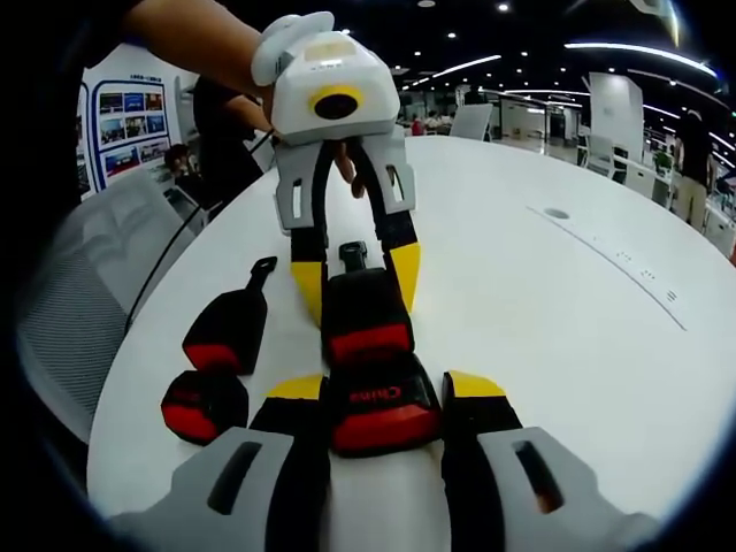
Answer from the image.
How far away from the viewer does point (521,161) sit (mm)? 622 mm
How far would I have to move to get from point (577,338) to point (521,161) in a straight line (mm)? 720 mm
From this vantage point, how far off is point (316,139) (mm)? 135 mm
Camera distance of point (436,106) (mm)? 5065 mm
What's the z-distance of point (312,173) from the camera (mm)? 146 mm
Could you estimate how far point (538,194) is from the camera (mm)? 357 mm
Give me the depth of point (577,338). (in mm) 119 mm
